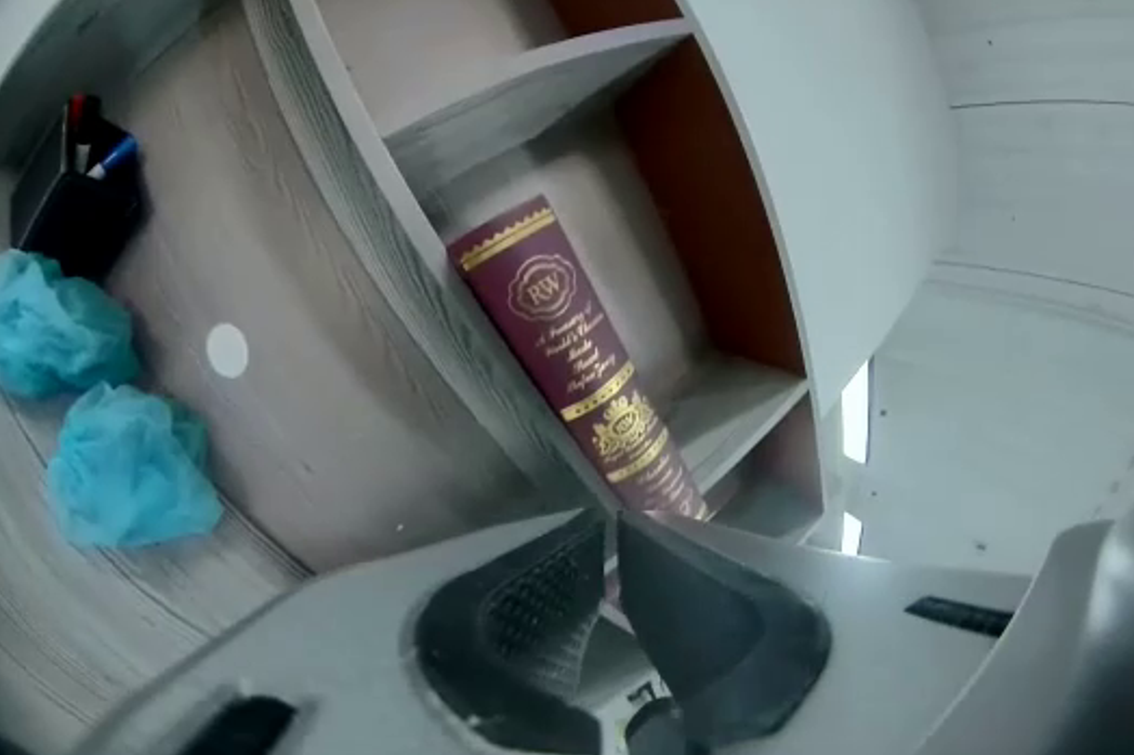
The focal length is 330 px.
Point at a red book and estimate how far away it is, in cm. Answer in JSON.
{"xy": [520, 265], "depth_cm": 11.8}
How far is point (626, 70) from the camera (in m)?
0.190
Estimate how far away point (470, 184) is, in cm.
24.8
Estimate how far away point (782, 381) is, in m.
0.295
